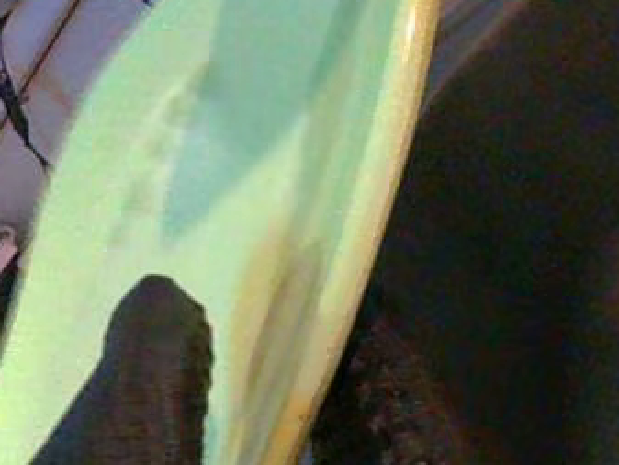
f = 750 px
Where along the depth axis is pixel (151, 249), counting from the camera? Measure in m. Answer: 0.192
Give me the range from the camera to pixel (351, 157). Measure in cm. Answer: 7.5
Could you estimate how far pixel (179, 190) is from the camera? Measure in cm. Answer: 19.1
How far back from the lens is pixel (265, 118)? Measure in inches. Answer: 6.5
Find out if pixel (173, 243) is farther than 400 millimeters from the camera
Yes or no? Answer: No
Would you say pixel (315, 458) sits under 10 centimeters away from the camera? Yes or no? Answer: Yes
